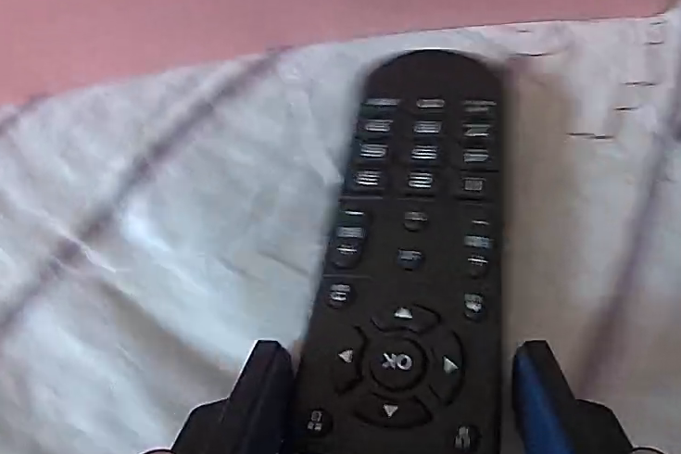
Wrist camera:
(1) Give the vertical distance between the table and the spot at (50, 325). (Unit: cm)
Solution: 0.0 centimeters
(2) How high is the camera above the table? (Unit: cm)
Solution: 12.0 centimeters
